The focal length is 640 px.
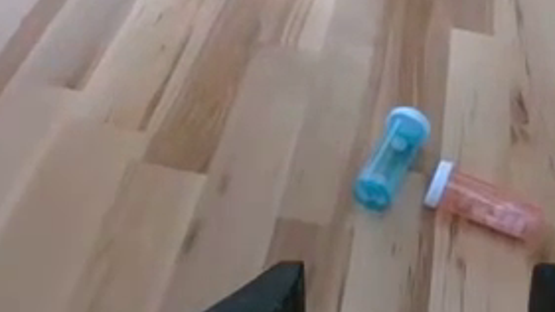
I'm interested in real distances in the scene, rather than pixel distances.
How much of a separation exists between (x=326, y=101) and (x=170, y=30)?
120mm

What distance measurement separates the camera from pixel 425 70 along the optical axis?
1.427 ft

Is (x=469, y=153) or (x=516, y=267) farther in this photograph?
(x=469, y=153)

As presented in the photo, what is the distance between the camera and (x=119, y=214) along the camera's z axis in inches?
13.94

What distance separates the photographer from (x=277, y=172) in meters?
0.374

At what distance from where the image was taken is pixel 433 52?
0.446m

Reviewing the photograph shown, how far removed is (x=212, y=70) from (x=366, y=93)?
0.101 m

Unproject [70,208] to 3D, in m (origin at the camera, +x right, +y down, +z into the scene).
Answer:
(-0.107, 0.028, 0.356)

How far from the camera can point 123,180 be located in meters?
0.368

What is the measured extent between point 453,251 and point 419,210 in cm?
3.2

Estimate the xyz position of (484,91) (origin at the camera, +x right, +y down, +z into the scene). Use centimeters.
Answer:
(14.2, -4.4, 42.2)

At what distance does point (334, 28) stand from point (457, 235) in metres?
0.185

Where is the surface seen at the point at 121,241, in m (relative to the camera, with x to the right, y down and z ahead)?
(-0.079, 0.045, 0.343)

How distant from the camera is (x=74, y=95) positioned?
40.9 centimetres

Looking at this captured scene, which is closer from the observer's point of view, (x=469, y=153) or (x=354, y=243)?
(x=354, y=243)

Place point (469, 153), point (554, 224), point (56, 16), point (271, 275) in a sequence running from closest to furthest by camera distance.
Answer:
point (271, 275) → point (554, 224) → point (469, 153) → point (56, 16)

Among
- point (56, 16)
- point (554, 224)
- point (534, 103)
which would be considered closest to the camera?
point (554, 224)

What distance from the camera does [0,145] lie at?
0.383 metres

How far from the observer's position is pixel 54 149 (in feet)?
1.252

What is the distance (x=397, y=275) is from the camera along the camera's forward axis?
13.04 inches

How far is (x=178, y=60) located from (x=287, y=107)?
0.080 meters

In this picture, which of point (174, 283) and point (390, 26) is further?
point (390, 26)

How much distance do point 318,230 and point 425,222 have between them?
61mm
